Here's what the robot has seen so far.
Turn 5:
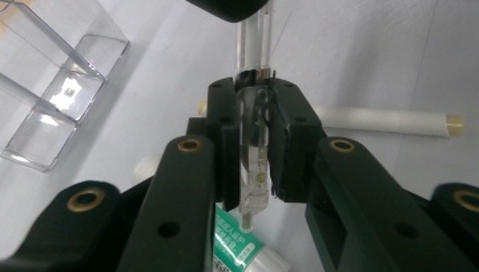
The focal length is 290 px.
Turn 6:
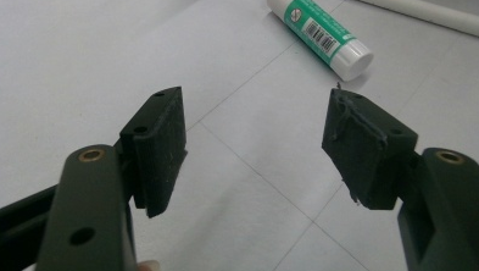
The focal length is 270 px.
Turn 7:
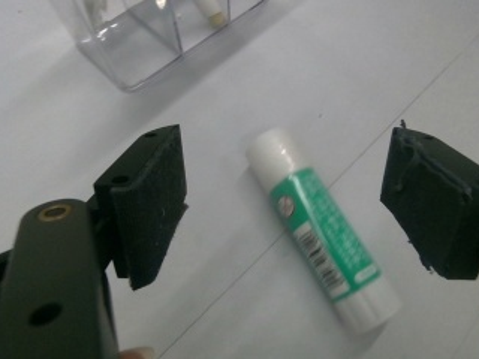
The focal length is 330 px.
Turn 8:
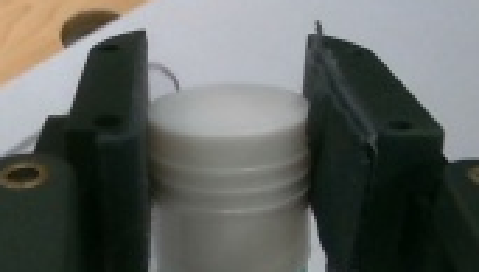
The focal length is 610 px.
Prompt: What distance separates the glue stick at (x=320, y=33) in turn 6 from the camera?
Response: 184 millimetres

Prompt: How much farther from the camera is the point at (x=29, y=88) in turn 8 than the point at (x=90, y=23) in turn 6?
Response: 113 millimetres

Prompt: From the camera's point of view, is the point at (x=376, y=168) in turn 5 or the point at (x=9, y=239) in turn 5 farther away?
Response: the point at (x=9, y=239) in turn 5

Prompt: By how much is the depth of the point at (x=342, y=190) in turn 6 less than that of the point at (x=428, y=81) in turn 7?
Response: 49 millimetres

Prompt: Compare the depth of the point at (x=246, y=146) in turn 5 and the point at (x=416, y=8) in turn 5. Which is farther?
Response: the point at (x=416, y=8) in turn 5

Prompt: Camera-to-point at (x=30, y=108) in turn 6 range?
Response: 182 millimetres

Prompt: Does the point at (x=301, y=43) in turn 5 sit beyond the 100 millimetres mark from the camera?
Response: yes

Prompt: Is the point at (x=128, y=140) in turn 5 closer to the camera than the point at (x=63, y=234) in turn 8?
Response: no

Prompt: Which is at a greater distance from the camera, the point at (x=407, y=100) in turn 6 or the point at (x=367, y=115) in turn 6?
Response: the point at (x=407, y=100) in turn 6

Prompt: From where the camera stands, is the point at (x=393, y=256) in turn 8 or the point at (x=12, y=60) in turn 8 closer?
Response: the point at (x=393, y=256) in turn 8

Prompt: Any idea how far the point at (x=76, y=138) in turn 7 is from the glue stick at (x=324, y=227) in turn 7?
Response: 142 millimetres

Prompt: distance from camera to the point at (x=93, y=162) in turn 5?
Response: 203 millimetres

